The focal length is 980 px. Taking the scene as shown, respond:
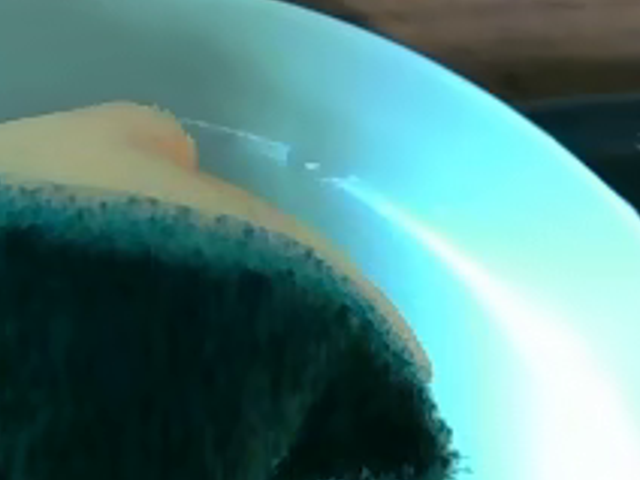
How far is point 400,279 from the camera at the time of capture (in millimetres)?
135

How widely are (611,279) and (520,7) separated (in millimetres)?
67

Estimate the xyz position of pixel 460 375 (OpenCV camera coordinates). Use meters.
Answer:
(0.017, 0.017, 0.136)

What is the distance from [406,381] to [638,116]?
0.324ft

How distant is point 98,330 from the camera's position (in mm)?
63

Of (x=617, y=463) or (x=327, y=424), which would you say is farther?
(x=617, y=463)

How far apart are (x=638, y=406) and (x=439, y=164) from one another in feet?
0.130

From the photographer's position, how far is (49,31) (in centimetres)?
12.1

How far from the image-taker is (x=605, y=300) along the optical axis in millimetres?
136

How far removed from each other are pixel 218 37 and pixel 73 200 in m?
0.068

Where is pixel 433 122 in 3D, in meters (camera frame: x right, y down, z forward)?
(0.014, -0.015, 0.131)

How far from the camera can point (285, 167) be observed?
0.134m

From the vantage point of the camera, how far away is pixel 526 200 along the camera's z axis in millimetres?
133

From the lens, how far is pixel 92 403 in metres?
0.064

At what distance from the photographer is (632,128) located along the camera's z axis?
160 millimetres

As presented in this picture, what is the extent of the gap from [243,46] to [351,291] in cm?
6.4

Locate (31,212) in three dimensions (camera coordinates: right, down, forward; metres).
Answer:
(-0.018, -0.002, 0.061)

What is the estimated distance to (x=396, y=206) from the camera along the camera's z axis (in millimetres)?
137

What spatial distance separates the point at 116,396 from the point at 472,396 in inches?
3.15

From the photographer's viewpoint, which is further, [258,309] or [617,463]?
[617,463]
